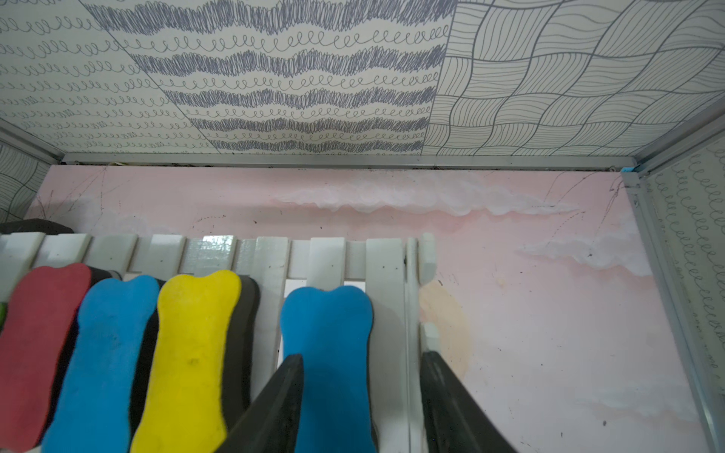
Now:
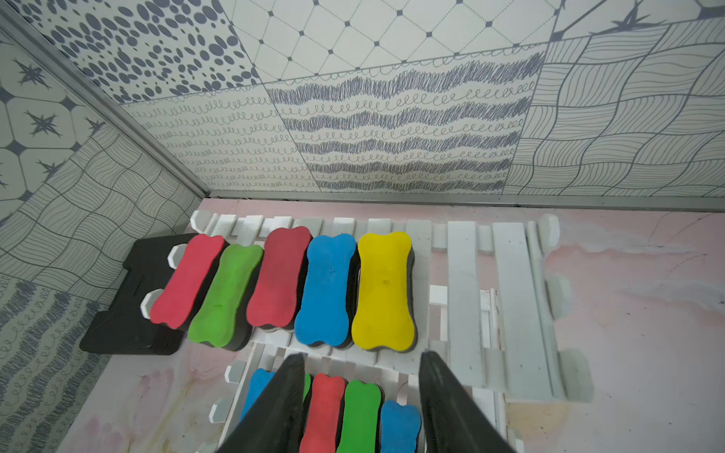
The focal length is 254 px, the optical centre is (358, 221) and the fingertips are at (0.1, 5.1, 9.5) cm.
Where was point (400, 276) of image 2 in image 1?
[216, 350]
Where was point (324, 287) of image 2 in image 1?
[99, 374]
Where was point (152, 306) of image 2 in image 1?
out of view
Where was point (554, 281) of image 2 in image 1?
[423, 326]
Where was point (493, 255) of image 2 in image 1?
[365, 283]
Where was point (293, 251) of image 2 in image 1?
[57, 311]
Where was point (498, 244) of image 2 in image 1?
[370, 270]
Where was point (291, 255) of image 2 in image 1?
[52, 318]
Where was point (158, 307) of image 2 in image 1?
out of view
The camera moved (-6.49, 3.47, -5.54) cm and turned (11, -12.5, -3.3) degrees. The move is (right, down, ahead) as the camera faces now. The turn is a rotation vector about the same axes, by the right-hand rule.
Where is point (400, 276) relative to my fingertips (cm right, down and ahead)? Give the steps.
Match in image 1: (216, 350)
Lens distortion: small
Without the rotation = (216, 350) rotated by (-11, 12.5, 3.3) degrees = (262, 394)
Shift in x = 262 - 400 = -138 px
Pixels from centre = 262 - 358 = -96 px
Depth = (focal length * move right - pixels from centre * move ahead) / shift = (254 * (-6.49) - (-96) * (-5.54)) / (-138) = (-1648.46 - 531.84) / (-138) = -2180.3 / (-138) = 15.8 cm
Right of the camera: about 2.6 cm
Down from the camera: about 3.2 cm
Offset = (right, down, depth) - fingertips = (2.6, 3.2, 15.8) - (0.1, 5.1, 9.5) = (2.5, -1.9, 6.3) cm
Between the fingers? no
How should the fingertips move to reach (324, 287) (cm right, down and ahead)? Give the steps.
Match in image 1: (99, 374)
Lens distortion: small
Without the rotation = (99, 374) rotated by (-11, 12.5, 3.3) degrees = (161, 398)
Shift in x = 161 - 324 = -163 px
Pixels from centre = 161 - 358 = -197 px
Depth = (focal length * move right - pixels from centre * move ahead) / shift = (254 * (-6.49) - (-197) * (-5.54)) / (-163) = (-1648.46 - 1091.38) / (-163) = -2739.84 / (-163) = 16.8 cm
Right of the camera: about -2.2 cm
Down from the camera: about 4.0 cm
Offset = (right, down, depth) - fingertips = (-2.2, 4.0, 16.8) - (0.1, 5.1, 9.5) = (-2.3, -1.1, 7.3) cm
Between the fingers? no
